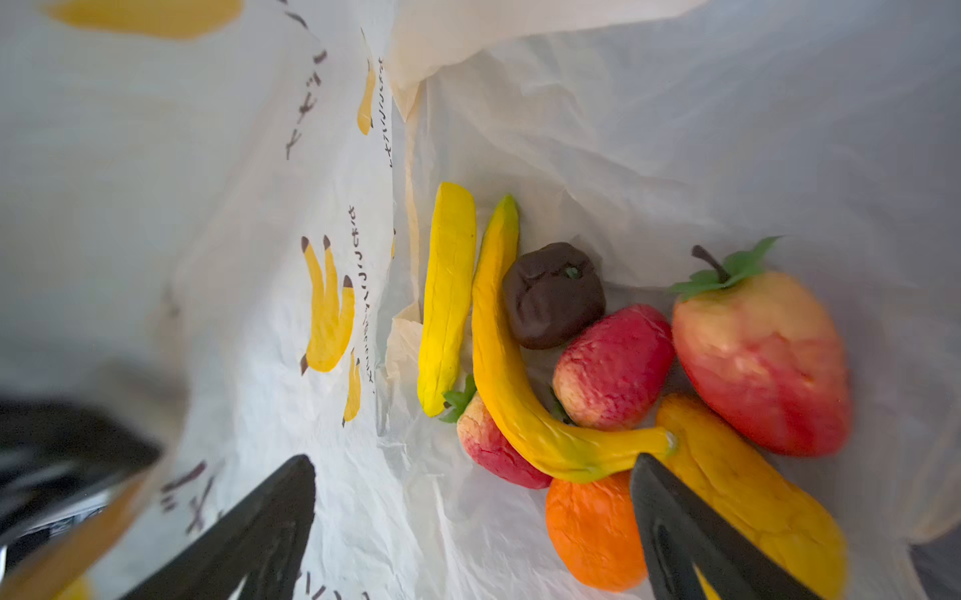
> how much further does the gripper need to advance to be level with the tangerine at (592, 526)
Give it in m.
about 0.043 meters
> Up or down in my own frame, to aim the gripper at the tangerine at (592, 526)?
down
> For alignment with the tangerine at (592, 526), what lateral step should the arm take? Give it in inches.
right 2.4 inches
